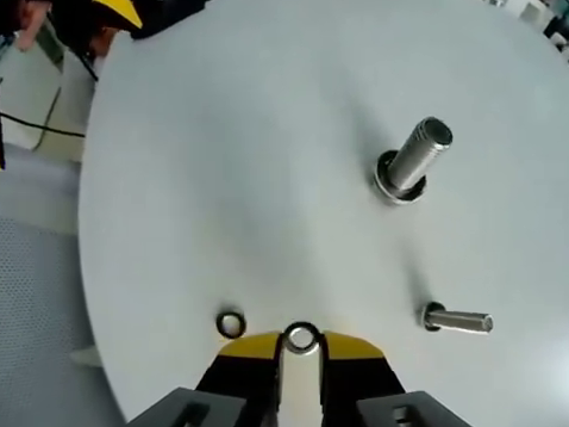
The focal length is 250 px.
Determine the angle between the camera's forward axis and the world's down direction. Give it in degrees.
about 17 deg
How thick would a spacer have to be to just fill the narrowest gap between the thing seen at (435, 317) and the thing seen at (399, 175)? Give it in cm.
about 6 centimeters
